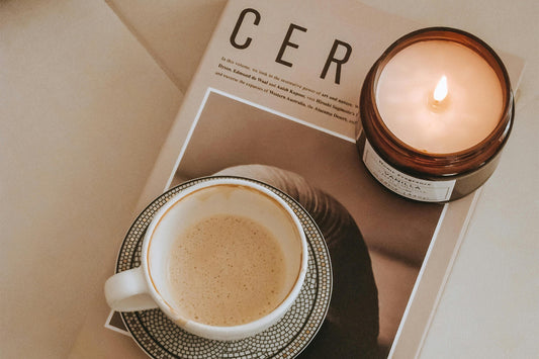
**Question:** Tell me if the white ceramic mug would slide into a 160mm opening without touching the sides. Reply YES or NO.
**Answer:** YES

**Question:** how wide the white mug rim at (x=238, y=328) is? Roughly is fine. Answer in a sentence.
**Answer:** The white mug rim at (x=238, y=328) is roughly 88mm across.

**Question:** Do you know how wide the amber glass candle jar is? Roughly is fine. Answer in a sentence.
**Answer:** The amber glass candle jar is approximately 90mm in width.

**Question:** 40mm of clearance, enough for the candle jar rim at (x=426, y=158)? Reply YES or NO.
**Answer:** NO

